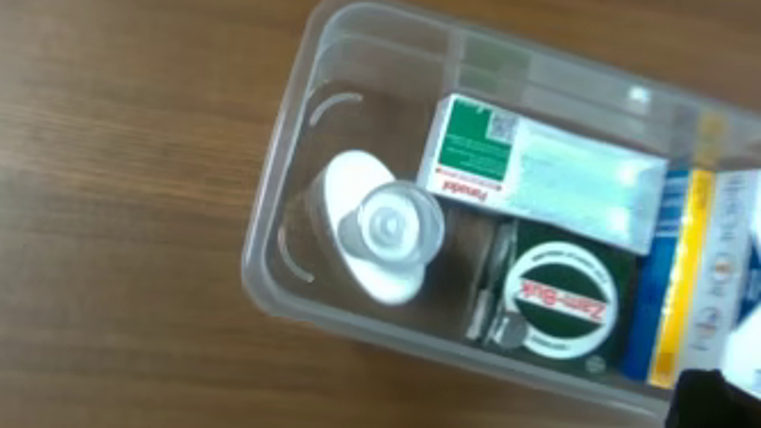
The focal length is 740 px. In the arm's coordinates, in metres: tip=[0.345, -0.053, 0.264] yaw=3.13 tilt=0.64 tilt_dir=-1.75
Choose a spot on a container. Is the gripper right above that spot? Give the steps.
Container: at (393, 55)
Spot straight below the gripper: (246, 306)
Gap right in the image ≈ 0.063 m
Gap up in the image ≈ 0.116 m
Image right, in the arm's axes = (cos(yaw), sin(yaw)) = (cos(3.13), sin(3.13)) = (-1.000, 0.012)
Image up, in the arm's axes = (-sin(yaw), cos(yaw)) = (-0.012, -1.000)
Move = gap right × image right + gap up × image up = 0.063 × (-1.000, 0.012) + 0.116 × (-0.012, -1.000) = (-0.064, -0.115) m
Target = tip + move = (0.345, -0.053) + (-0.064, -0.115) = (0.281, -0.168) m
Distance to move = √((-0.064)² + (-0.115)²) = 0.132 m
Lined up (within 0.02 m)? 0.132 ≥ 0.02, so no
